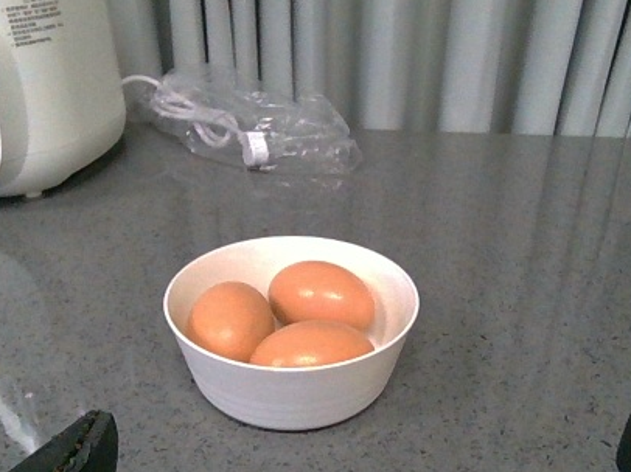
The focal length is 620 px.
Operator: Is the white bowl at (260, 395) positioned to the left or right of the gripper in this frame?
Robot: That's left.
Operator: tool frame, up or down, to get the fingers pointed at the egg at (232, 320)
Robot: For pointing at the egg at (232, 320), the required vertical shift in the tool frame is down.
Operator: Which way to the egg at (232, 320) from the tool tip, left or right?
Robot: My answer: left.
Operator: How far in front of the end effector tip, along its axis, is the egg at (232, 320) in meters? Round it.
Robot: Roughly 0.16 metres ahead of the tips.
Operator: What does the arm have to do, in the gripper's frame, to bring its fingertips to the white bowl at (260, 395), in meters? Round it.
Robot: Shift 0.03 metres left, 0.09 metres down and 0.12 metres forward.
